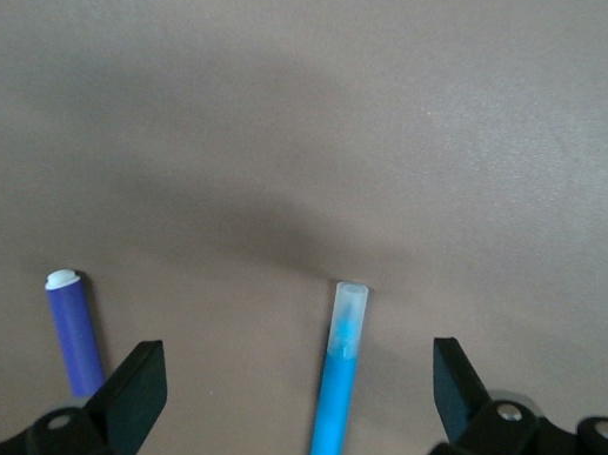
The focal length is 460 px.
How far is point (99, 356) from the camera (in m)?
0.234
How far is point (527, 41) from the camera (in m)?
0.203
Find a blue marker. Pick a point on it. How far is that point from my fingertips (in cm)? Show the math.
Where the fingertips would meet: pixel (299, 347), depth: about 16.4 cm
Blue marker: pixel (341, 361), depth: about 22.0 cm
Ahead = object depth - fingertip depth = 22.0 - 16.4 = 5.6 cm
Right of the fingertips: about 1.7 cm
Down from the fingertips: about 2.8 cm
Straight-line distance = sqrt(ahead^2 + right^2 + down^2) = sqrt(5.6^2 + 1.7^2 + 2.8^2) = 6.5 cm
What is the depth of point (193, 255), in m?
0.226
